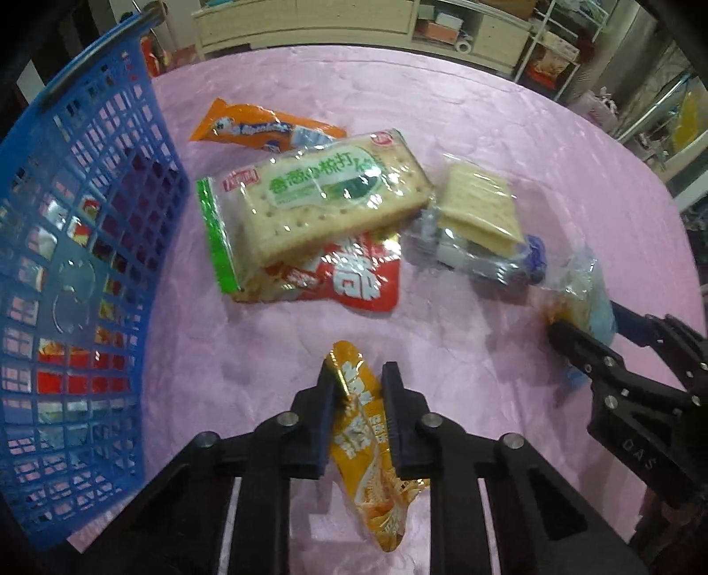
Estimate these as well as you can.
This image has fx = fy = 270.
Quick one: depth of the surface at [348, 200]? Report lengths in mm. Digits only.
117
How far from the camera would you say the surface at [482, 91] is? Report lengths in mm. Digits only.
189
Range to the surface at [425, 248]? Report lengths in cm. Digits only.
12.9
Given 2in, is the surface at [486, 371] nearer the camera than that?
No.
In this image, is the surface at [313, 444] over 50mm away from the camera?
Yes.
